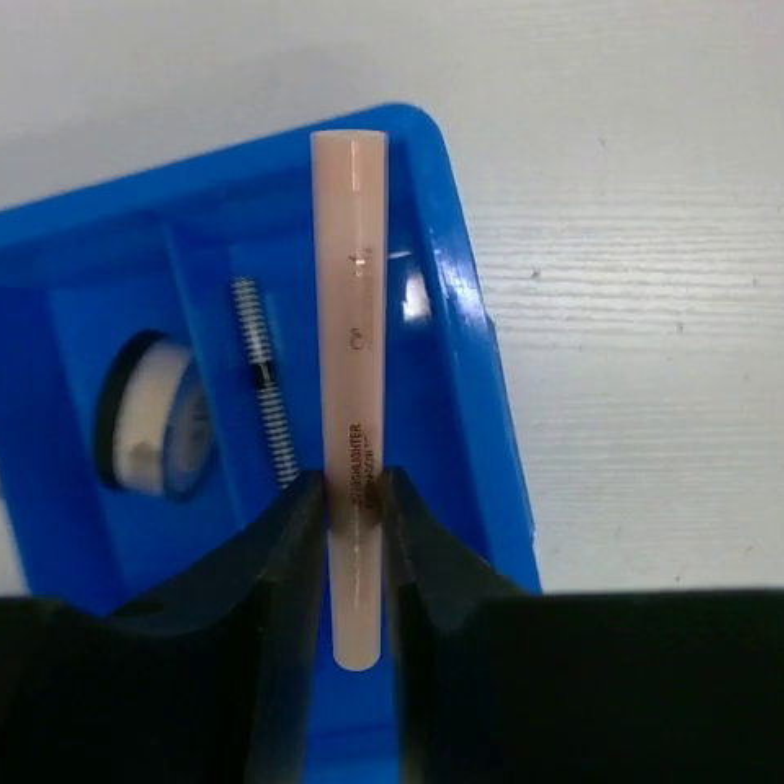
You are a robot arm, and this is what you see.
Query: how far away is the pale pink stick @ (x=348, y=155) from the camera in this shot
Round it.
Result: 4 inches
